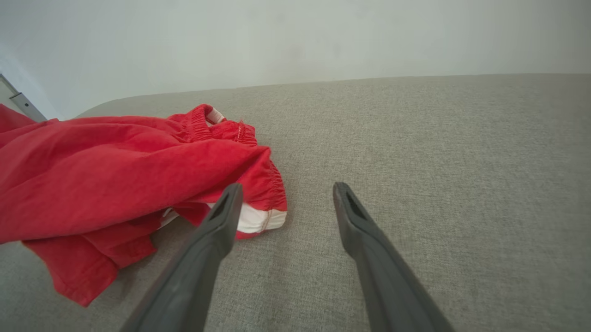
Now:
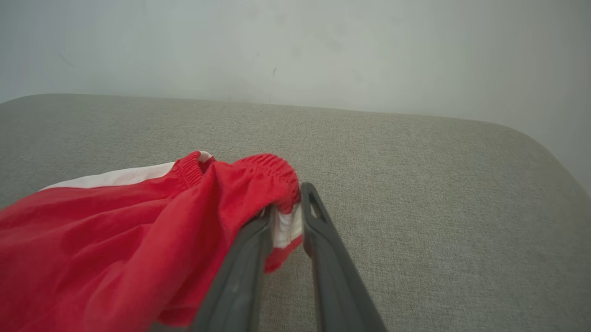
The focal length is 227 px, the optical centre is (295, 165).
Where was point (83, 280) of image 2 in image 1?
hidden
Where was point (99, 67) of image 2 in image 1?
[172, 73]
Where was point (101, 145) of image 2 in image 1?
hidden
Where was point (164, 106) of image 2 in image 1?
[243, 91]
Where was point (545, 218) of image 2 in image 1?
out of view
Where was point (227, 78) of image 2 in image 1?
[290, 67]
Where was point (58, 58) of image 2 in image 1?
[136, 70]
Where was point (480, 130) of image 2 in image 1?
out of view
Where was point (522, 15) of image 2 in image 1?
out of view
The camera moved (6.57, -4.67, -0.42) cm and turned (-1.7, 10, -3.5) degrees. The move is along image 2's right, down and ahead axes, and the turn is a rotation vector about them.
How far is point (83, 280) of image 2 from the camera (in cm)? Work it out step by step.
Same point in image 1: hidden, so can't triangulate
Estimated depth ≈ 13.3 cm
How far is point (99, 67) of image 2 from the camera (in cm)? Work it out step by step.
Same point in image 1: (172, 73)
Lens distortion: too large to triangulate
Estimated depth ≈ 53.4 cm
